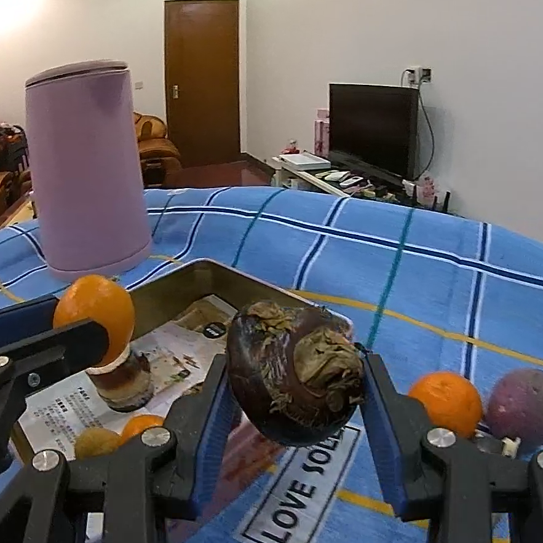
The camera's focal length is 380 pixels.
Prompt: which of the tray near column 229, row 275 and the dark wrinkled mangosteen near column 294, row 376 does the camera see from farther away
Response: The tray.

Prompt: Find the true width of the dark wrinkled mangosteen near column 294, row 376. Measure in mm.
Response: Around 38 mm.

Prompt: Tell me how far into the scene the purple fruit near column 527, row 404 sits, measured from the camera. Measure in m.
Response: Around 0.17 m.

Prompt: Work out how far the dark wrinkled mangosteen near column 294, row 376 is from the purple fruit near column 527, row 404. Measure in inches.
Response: Around 6 in.

